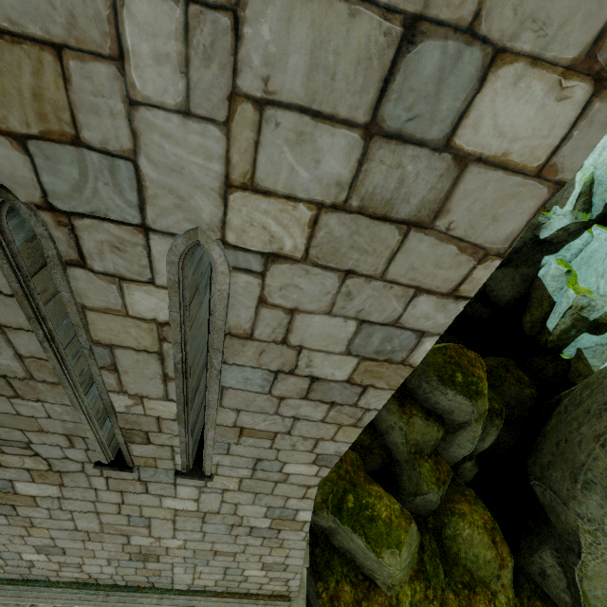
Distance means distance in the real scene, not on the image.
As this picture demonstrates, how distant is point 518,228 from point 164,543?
667cm

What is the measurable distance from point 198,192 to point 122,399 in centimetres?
224

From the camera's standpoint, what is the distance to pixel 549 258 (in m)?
12.6

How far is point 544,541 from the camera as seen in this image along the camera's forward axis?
337 inches

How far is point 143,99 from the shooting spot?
121 cm

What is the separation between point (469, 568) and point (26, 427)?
35.2ft

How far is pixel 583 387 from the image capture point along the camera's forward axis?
908cm

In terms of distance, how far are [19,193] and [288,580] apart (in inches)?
307

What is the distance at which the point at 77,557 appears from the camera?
5371 millimetres

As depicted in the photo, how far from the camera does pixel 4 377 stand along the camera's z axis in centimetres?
260

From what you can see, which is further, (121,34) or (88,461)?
(88,461)

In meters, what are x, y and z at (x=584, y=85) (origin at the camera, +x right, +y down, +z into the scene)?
(1.06, -0.82, 1.14)

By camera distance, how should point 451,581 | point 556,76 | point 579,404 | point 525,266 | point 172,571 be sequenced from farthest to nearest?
point 525,266, point 579,404, point 451,581, point 172,571, point 556,76

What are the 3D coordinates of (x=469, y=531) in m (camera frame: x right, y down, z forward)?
(4.64, 6.36, 8.47)

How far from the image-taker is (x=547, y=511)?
845cm

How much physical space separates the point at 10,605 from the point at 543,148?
1025cm

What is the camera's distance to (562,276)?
11.9 metres

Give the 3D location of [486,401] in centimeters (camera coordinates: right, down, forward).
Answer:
(530, 285, 881)

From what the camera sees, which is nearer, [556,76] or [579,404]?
[556,76]

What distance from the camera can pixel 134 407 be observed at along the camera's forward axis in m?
2.87

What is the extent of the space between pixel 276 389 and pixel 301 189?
1724mm

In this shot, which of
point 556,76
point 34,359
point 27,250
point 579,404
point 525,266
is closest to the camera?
point 556,76

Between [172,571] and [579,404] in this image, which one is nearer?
[172,571]
